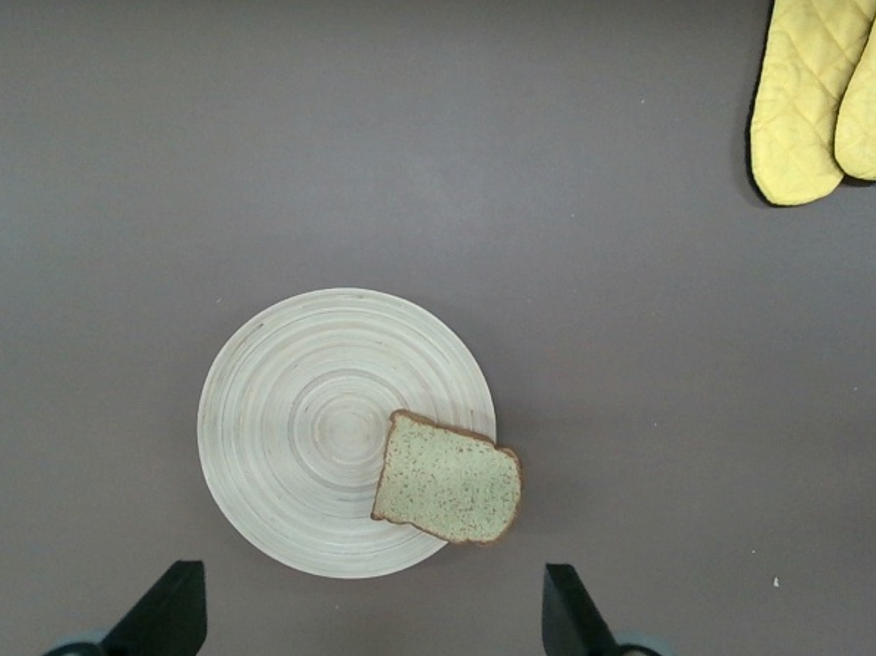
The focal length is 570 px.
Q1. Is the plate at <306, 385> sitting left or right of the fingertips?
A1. left

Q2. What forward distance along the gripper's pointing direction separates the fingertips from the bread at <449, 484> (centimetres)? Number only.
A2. 38.9

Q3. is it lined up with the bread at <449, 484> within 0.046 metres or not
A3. no

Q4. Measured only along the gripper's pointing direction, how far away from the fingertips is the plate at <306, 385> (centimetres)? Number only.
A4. 42.4

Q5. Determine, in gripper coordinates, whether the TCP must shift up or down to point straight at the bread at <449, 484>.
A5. down

